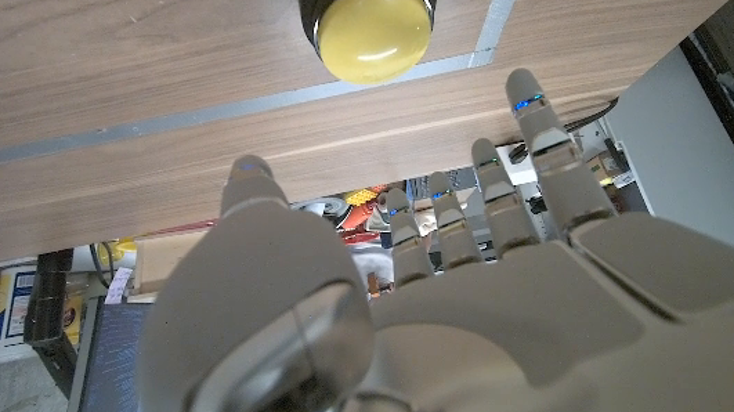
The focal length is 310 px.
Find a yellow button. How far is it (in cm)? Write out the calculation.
Location: (373, 28)
Edge pixels: (319, 51), (428, 14)
Size in the image = √((428 - 319)² + (51 - 14)²) = 115 px
Actual size ≈ 6.7 cm
Depth = focal length · actual size / size in the image = 310 · 6.7 / 115 = 18.1 cm
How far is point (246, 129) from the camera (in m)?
0.303
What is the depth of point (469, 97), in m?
0.326
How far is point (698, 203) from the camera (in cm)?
121.0
